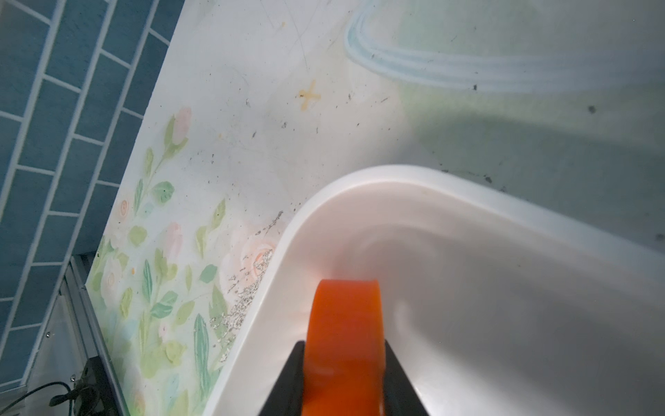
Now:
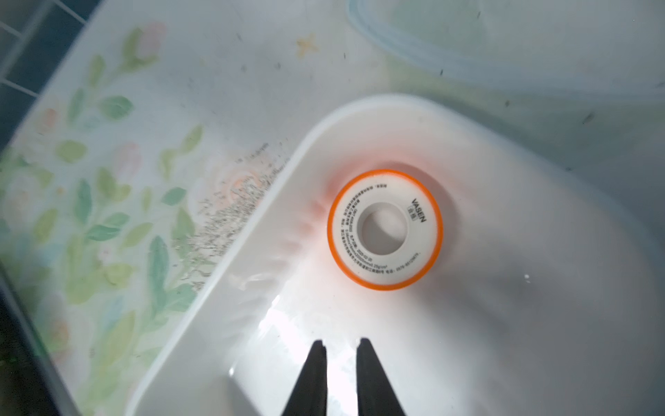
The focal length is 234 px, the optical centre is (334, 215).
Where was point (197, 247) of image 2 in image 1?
[231, 327]
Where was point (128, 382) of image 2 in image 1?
out of view
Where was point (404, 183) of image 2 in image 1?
moved
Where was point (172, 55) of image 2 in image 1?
[198, 135]
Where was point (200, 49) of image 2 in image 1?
[217, 124]
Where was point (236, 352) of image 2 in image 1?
out of view
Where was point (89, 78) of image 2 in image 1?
[145, 170]
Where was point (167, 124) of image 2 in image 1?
[198, 202]
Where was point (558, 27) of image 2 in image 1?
out of view
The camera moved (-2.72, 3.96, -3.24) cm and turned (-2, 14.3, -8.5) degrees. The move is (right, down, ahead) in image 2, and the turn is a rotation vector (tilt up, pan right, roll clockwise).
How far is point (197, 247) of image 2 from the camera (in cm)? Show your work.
In image 1: (231, 327)
Lens distortion: small, but non-square pixels can throw off triangulation
Depth: about 20.7 cm
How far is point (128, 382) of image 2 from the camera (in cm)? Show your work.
In image 1: out of view, so can't triangulate
Depth: about 20.5 cm
